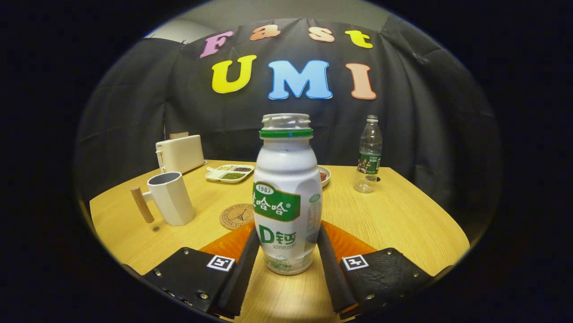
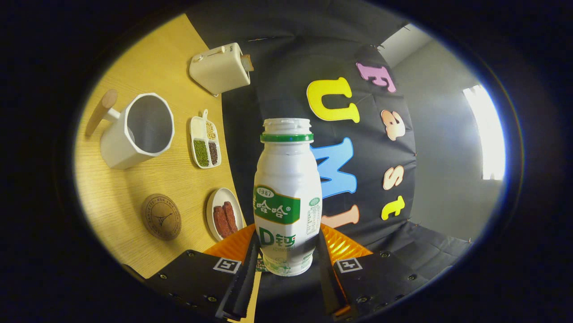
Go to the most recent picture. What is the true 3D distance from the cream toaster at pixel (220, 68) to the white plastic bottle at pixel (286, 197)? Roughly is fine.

592 mm

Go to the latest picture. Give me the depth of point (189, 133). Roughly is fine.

389 mm

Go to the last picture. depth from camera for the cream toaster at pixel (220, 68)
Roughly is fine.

381 mm

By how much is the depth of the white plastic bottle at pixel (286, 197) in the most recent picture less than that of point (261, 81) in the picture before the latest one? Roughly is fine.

659 mm

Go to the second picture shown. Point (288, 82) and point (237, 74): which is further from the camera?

point (288, 82)

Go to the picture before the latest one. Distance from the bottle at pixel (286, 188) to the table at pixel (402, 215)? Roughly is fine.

303 mm

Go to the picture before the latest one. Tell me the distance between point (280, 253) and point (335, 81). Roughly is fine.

938 mm

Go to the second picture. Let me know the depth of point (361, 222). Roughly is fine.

917 mm

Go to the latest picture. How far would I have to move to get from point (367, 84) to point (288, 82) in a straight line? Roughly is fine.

610 mm

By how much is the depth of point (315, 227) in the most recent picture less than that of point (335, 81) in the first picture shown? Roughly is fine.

592 mm

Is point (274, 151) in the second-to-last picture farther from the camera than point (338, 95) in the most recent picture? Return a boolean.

false

